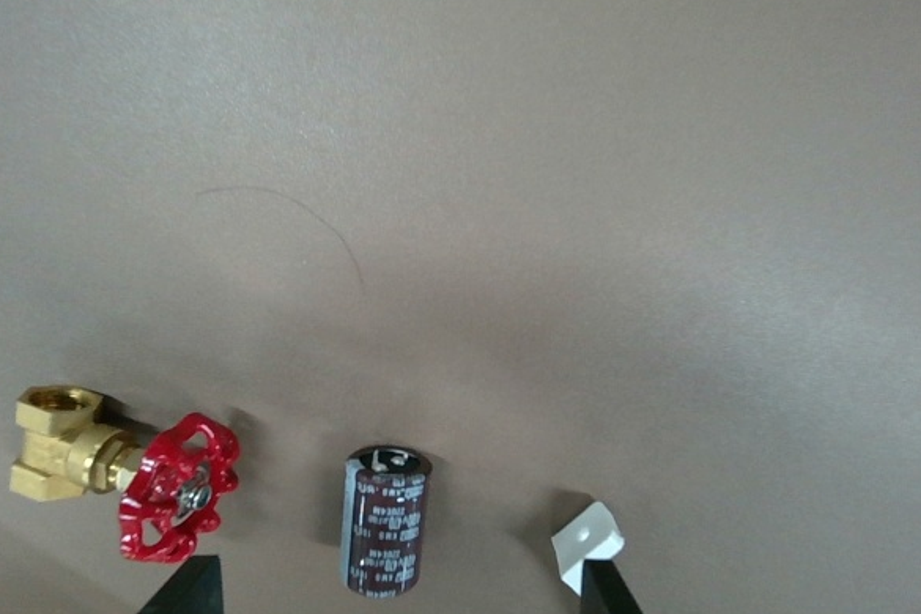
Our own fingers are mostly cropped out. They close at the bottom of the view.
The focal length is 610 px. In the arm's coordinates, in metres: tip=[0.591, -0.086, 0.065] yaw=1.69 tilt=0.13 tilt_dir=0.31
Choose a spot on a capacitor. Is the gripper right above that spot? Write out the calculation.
Capacitor: at (388, 479)
Going straight down, the gripper lands at: (405, 517)
Error right in the image ≈ -0.005 m
Error up in the image ≈ 0.014 m
Image right, in the arm's axes = (cos(yaw), sin(yaw)) = (cos(1.69), sin(1.69)) = (-0.119, 0.993)
Image up, in the arm's axes = (-sin(yaw), cos(yaw)) = (-0.993, -0.119)
Move = error right · image right + error up · image up = -0.005 · (-0.119, 0.993) + 0.014 · (-0.993, -0.119) = (-0.013, -0.007) m
Goal = tip + move = (0.591, -0.086) + (-0.013, -0.007) = (0.578, -0.093) m
Length of the move = √((-0.013)² + (-0.007)²) = 0.015 m
Lined up (within 0.02 m)? 0.015 < 0.02, so yes
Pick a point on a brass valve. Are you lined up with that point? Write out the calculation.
Brass valve: at (76, 455)
Going straight down, the gripper lands at: (405, 517)
Error right in the image ≈ -0.109 m
Error up in the image ≈ 0.024 m
Image right, in the arm's axes = (cos(yaw), sin(yaw)) = (cos(1.69), sin(1.69)) = (-0.119, 0.993)
Image up, in the arm's axes = (-sin(yaw), cos(yaw)) = (-0.993, -0.119)
Move = error right · image right + error up · image up = -0.109 · (-0.119, 0.993) + 0.024 · (-0.993, -0.119) = (-0.011, -0.111) m
Goal = tip + move = (0.591, -0.086) + (-0.011, -0.111) = (0.580, -0.197) m
Length of the move = √((-0.011)² + (-0.111)²) = 0.112 m
Lined up (within 0.02 m)? 0.112 ≥ 0.02, so no
